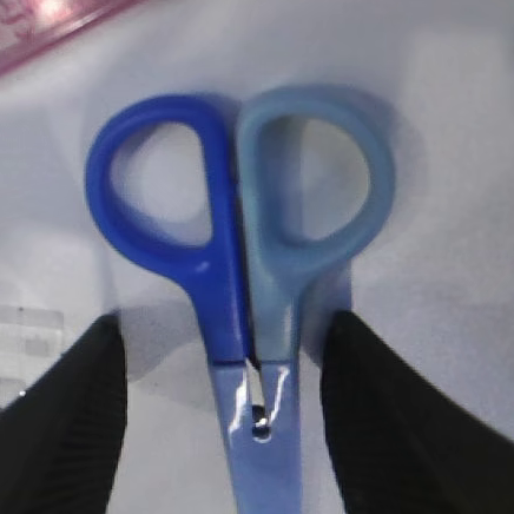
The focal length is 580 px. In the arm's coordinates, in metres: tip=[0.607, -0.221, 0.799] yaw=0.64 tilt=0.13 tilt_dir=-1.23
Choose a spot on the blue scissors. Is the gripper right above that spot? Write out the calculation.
Blue scissors: pixel (242, 255)
Going straight down, the gripper lands at: (221, 330)
Error right in the picture: about 0.003 m
Error up in the picture: about 0.021 m
Picture right, in the arm's axes = (cos(yaw), sin(yaw)) = (cos(0.64), sin(0.64)) = (0.802, 0.597)
Picture up, in the arm's axes = (-sin(yaw), cos(yaw)) = (-0.597, 0.802)
Move = error right * picture right + error up * picture up = 0.003 * (0.802, 0.597) + 0.021 * (-0.597, 0.802) = (-0.010, 0.019) m
New position = tip + move = (0.607, -0.221) + (-0.010, 0.019) = (0.597, -0.202) m
Distance to move = sqrt((-0.010)^2 + 0.019^2) = 0.021 m
Lined up (within 0.02 m)? 0.021 >= 0.02, so no
